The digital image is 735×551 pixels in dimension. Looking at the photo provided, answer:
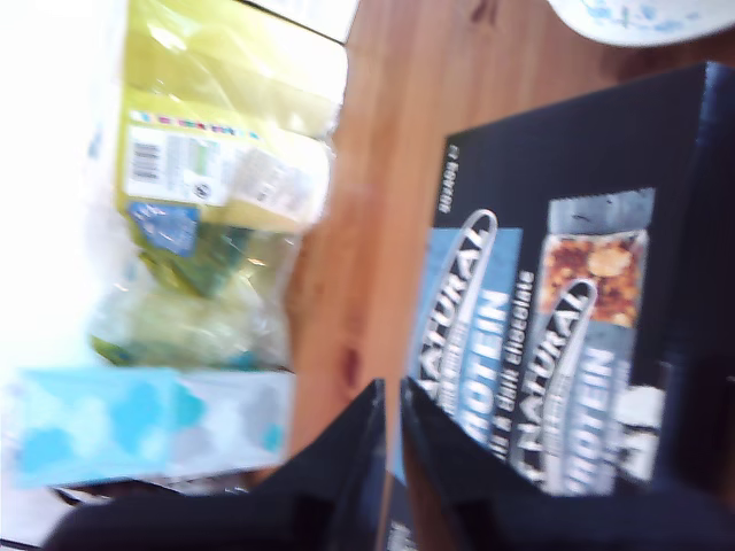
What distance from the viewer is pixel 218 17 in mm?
483

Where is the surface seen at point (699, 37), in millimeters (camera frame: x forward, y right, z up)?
(240, 150, 113)

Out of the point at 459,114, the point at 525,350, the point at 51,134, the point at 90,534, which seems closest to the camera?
the point at 90,534

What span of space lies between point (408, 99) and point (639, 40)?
0.181 meters

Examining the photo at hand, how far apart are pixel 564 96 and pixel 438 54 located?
11.3 centimetres

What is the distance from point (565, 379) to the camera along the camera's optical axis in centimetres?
17.4

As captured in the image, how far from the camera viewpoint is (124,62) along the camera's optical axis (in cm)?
43.1

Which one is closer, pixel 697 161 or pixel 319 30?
pixel 697 161

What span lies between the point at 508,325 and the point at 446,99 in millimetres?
217

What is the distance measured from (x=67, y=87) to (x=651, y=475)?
1.513 ft

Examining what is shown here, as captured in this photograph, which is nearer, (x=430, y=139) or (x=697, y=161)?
(x=697, y=161)

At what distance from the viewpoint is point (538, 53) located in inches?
12.09

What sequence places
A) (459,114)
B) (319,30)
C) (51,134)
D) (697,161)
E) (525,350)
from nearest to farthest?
(697,161)
(525,350)
(459,114)
(51,134)
(319,30)

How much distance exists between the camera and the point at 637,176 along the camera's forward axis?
0.548 ft

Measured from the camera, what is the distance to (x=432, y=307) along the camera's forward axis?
220 millimetres

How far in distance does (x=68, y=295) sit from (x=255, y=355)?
0.605 feet

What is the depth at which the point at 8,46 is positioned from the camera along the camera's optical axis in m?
0.405

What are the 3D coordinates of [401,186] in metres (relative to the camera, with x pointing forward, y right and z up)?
(0.376, 0.019, 0.069)

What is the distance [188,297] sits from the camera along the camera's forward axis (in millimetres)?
525

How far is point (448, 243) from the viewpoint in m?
0.219

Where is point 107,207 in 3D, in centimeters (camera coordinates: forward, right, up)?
(45.8, -23.5, 6.5)

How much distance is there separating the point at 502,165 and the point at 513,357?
0.248ft

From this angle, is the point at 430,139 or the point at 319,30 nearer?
the point at 430,139
